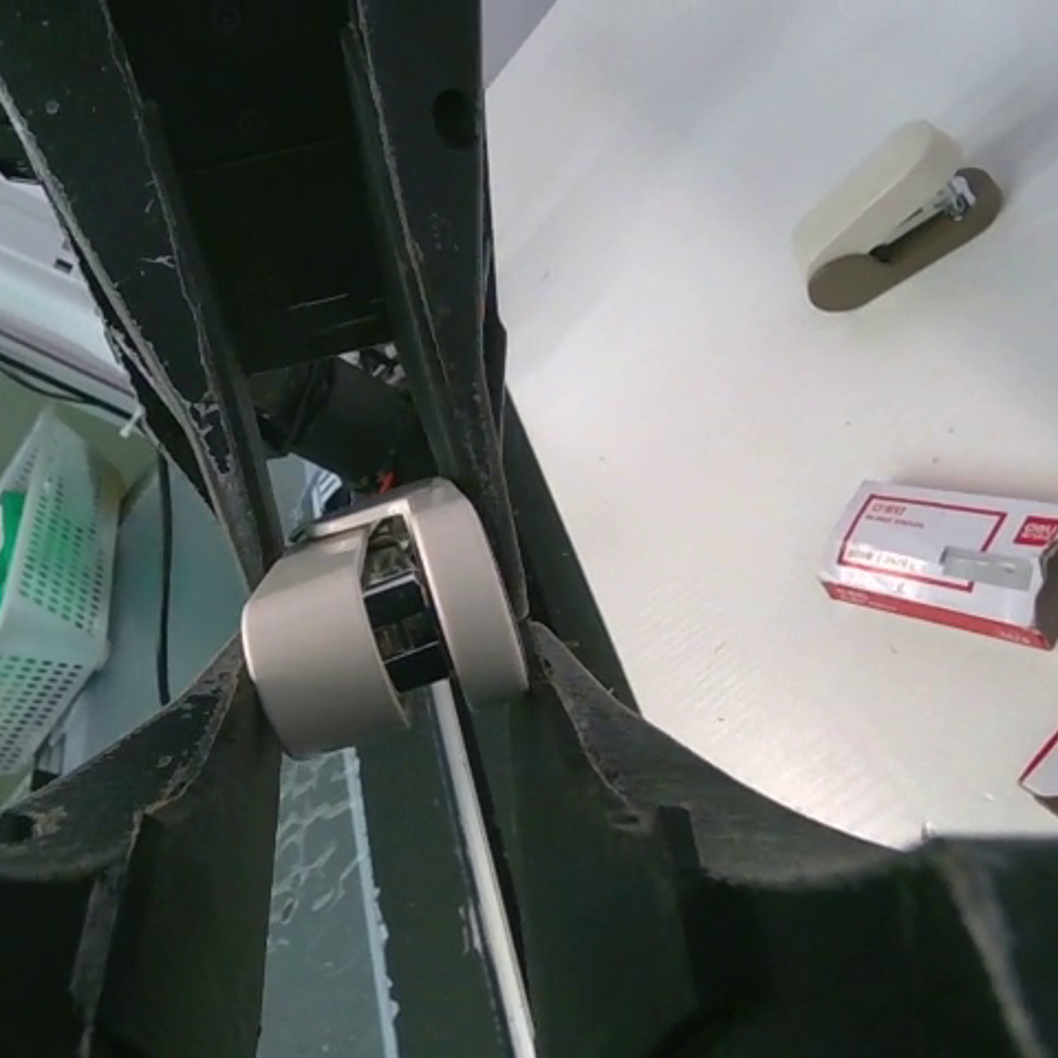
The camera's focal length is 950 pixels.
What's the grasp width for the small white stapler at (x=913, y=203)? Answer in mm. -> I'd estimate 42 millimetres.
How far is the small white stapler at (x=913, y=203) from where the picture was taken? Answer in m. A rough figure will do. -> I'd say 0.32 metres.
